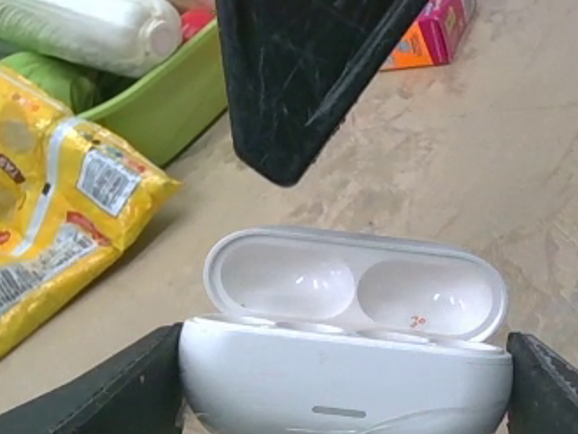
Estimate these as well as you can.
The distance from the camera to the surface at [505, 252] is fourteen inches.
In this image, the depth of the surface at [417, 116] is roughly twenty inches.
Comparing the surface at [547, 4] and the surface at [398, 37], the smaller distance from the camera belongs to the surface at [398, 37].
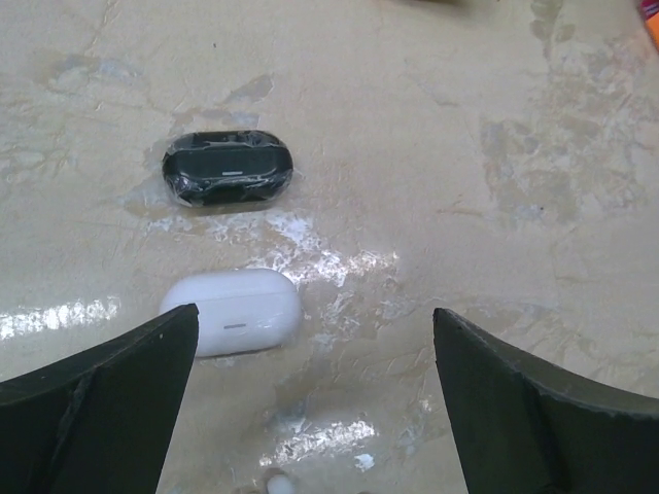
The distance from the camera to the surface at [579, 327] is ten inches.
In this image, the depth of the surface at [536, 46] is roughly twelve inches.
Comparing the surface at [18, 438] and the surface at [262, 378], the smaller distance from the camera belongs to the surface at [18, 438].
